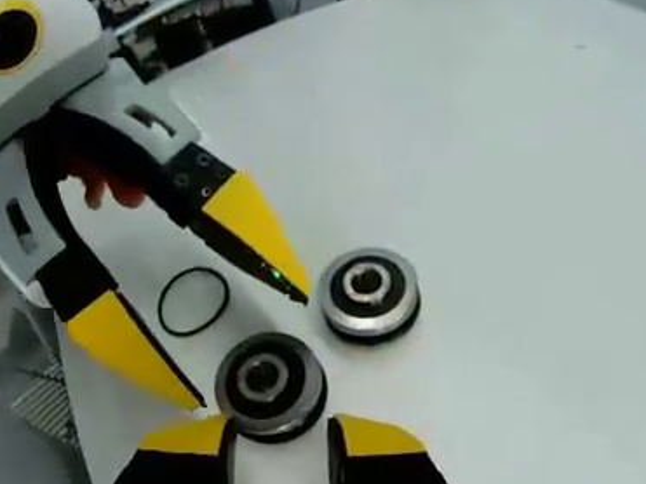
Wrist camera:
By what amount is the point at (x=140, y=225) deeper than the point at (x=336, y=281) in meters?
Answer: 0.088m.
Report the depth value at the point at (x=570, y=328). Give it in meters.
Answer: 0.133m.
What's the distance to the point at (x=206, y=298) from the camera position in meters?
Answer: 0.184m.
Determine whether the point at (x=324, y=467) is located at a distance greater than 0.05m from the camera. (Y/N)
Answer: Y.
